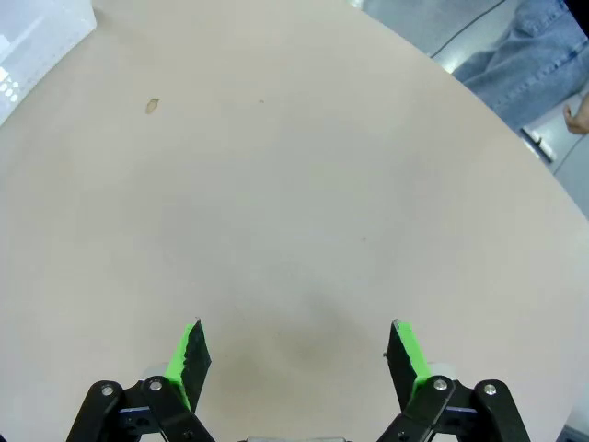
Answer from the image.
range to the point at [284, 117] - 27 cm
the point at [282, 50] depth estimate - 29 cm
the point at [380, 161] camera distance - 28 cm
the point at [308, 250] camera range - 26 cm
depth at the point at [50, 401] - 20 cm
